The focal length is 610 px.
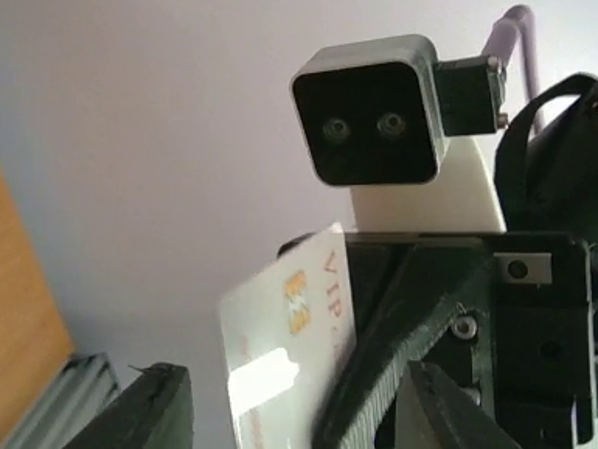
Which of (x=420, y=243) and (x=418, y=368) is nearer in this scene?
(x=418, y=368)

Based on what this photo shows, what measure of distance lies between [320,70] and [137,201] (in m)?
0.557

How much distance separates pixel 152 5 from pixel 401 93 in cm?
53.5

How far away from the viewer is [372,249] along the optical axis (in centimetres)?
18.5

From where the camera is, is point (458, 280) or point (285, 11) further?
point (285, 11)

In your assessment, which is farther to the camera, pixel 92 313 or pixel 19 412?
pixel 92 313

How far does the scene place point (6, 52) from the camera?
2.119 feet

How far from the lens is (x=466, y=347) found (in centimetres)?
17.3

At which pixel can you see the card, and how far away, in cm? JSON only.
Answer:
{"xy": [280, 356], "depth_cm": 12.0}

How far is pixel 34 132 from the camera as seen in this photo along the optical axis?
2.208ft

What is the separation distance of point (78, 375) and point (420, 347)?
25.36 inches

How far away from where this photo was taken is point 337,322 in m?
0.142

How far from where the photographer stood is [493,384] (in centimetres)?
17.9

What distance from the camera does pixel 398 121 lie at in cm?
17.9

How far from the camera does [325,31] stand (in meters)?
0.640

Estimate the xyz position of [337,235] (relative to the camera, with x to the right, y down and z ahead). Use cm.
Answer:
(0.9, 0.2, 14.3)

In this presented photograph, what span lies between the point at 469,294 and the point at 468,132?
0.050 metres

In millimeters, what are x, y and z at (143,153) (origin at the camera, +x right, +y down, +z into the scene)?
(-176, -81, 683)
